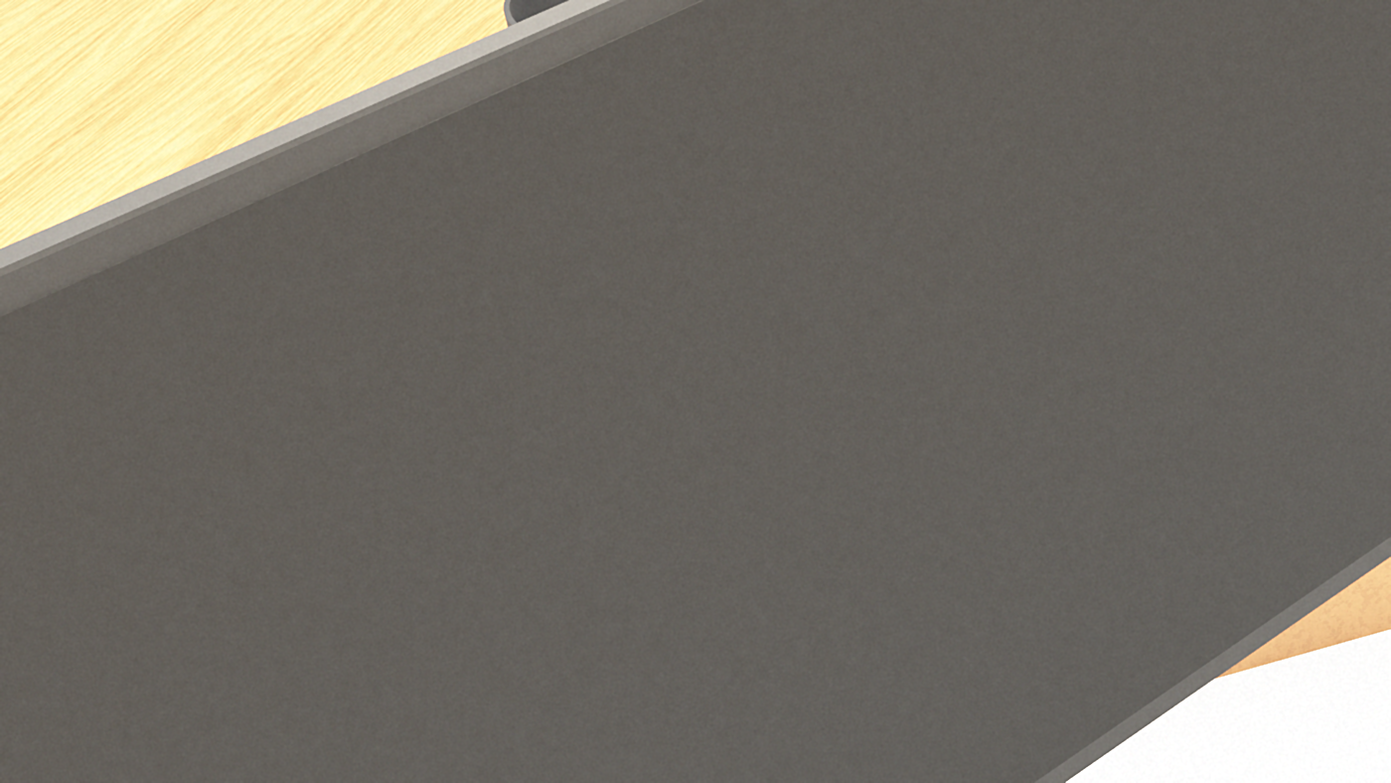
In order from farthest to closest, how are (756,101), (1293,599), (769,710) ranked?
1. (1293,599)
2. (769,710)
3. (756,101)

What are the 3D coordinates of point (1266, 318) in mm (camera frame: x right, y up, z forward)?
(171, 22, 810)

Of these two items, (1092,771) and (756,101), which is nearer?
(756,101)

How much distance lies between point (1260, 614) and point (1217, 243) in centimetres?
17.2

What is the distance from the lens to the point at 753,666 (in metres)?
0.718

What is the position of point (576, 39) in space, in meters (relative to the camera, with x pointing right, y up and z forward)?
(-0.025, 0.075, 0.572)

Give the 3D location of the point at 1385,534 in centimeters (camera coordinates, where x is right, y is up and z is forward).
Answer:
(23.7, -4.9, 92.7)

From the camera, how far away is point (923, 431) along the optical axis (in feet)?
2.362

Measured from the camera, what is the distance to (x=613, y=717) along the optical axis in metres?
0.688

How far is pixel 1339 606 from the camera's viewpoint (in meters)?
1.068

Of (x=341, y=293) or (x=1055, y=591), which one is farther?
(x=1055, y=591)

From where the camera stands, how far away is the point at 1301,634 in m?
1.070

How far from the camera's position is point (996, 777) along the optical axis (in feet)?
2.718

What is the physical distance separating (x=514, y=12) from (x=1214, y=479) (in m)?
0.612

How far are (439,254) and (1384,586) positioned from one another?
23.79 inches

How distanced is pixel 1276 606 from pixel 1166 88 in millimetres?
243

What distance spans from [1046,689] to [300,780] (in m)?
0.284

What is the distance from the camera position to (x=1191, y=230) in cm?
76.1

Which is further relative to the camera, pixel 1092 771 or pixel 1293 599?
pixel 1092 771

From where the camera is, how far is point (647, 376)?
0.636 meters

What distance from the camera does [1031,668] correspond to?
2.666ft

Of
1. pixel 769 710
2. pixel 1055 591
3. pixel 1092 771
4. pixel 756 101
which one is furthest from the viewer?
pixel 1092 771

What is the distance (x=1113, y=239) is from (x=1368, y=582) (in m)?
0.380
